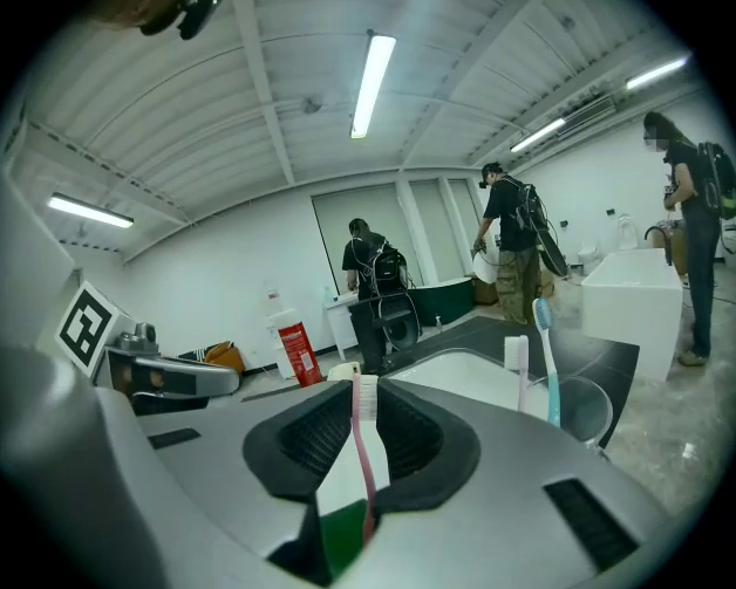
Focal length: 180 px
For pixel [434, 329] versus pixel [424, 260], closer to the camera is pixel [434, 329].
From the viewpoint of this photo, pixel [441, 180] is 3.12 metres away.
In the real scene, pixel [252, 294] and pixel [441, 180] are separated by 4.08 metres, point to point.
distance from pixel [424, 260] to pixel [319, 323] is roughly 2.07 metres
